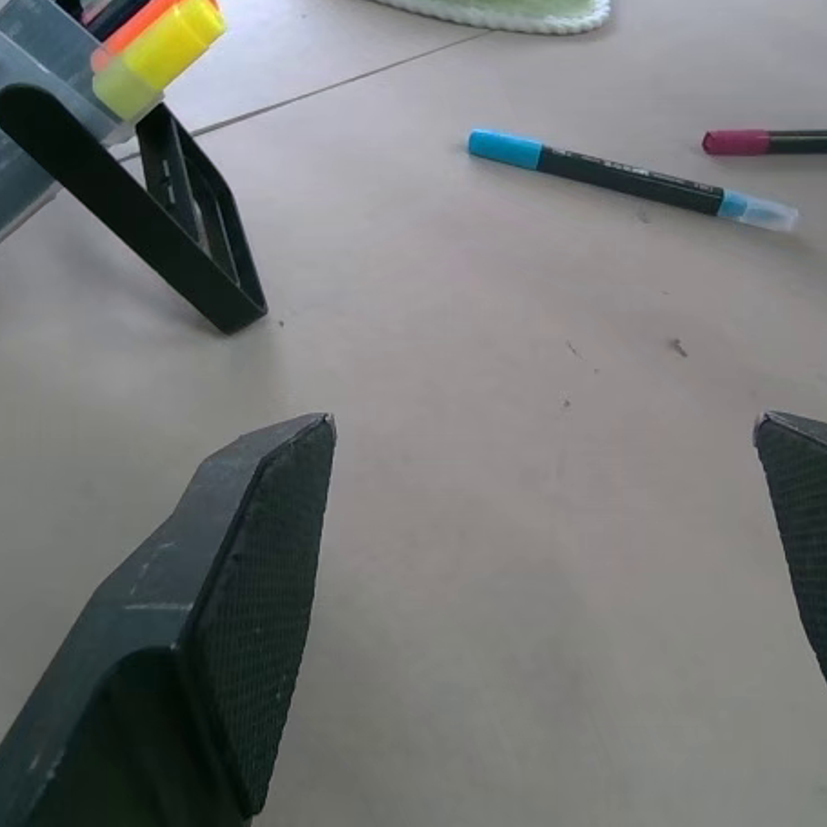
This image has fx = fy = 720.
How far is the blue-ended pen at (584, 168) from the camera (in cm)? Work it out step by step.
Actual size ~ 13.6 cm
Edges: (470, 139), (794, 221)
Size in pixels = sqrt((794 - 470)**2 + (221 - 139)**2) = 334 px
Depth = focal length * actual size / size in pixels = 720 * 13.6 / 334 = 29.3 cm
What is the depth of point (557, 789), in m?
0.142
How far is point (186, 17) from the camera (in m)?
0.148
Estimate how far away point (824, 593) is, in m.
0.083
